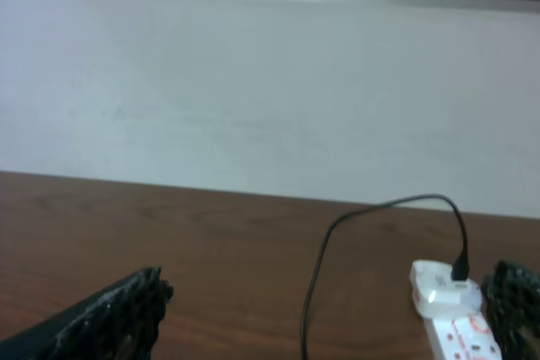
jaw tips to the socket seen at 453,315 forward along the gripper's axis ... 18.5 cm
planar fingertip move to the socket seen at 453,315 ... 14.3 cm right / 20.9 cm down
